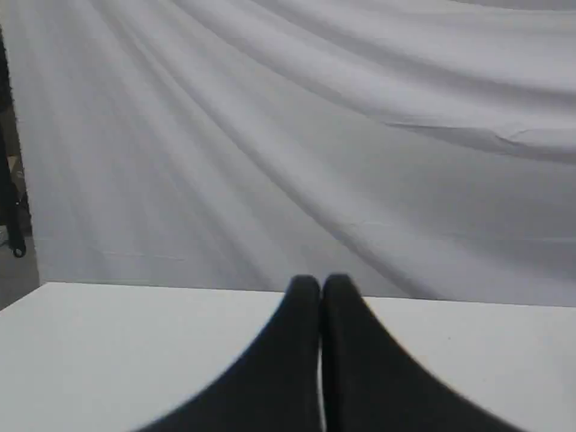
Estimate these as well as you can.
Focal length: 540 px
What distance is the point at (312, 107) from the camera at? Tell me briefly.

The distance from the camera to the point at (312, 107) is 1082 mm.

What distance is the point at (74, 414) from the camera at? Tell me briefly.

The distance from the camera to the point at (74, 414) is 513 mm.

What distance is the point at (18, 366) from the camera at? Tell me briefly.

The distance from the camera to the point at (18, 366) is 597 mm.

What distance is the point at (263, 50) from the camera at? Tell me briefly.

The distance from the camera to the point at (263, 50) is 1064 mm.

